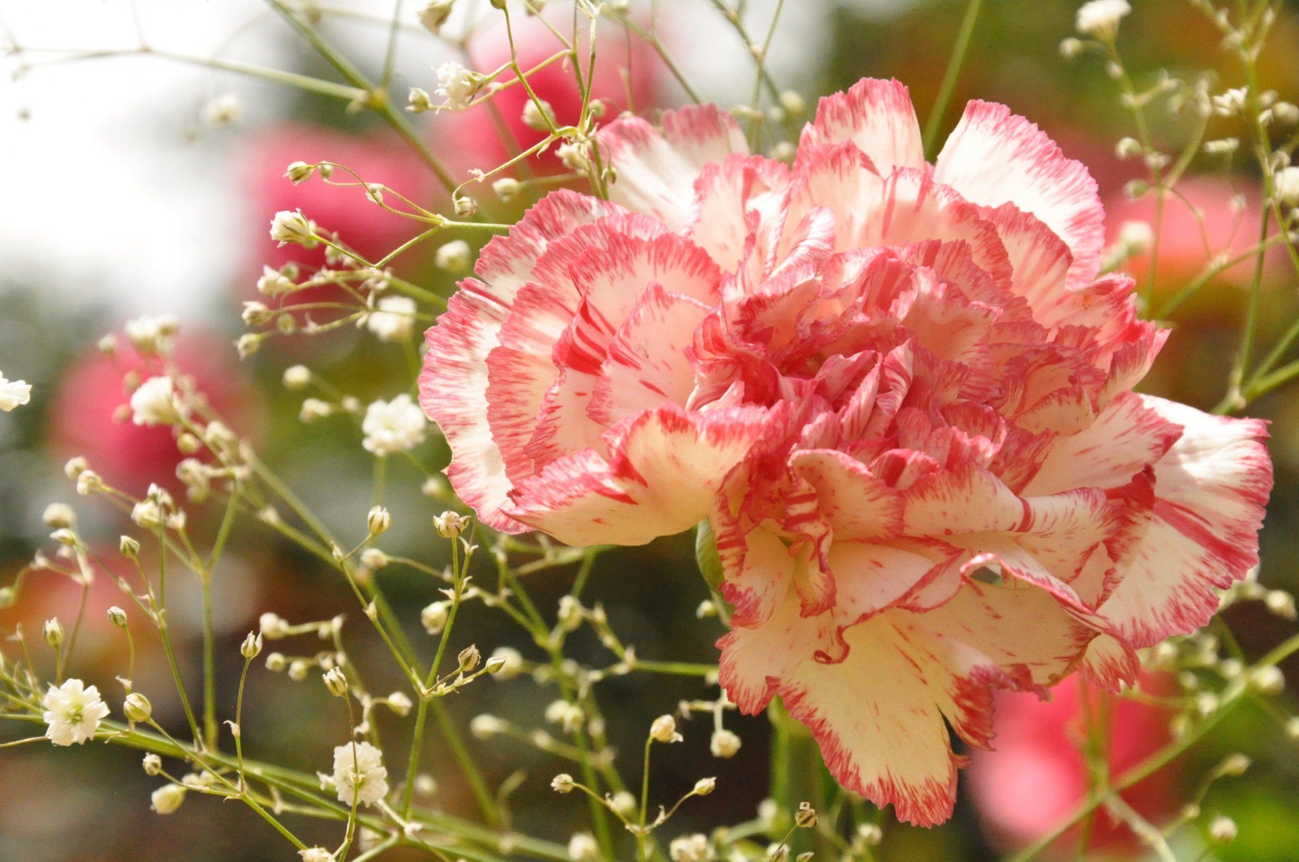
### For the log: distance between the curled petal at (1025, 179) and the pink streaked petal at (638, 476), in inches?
1.9

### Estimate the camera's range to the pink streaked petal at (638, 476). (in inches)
5.5

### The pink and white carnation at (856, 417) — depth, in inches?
5.7

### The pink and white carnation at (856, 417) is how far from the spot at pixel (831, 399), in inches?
0.2

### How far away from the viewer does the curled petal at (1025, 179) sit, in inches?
6.2

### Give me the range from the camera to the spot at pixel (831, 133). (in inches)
6.3

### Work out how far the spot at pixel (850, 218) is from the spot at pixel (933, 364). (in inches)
0.6

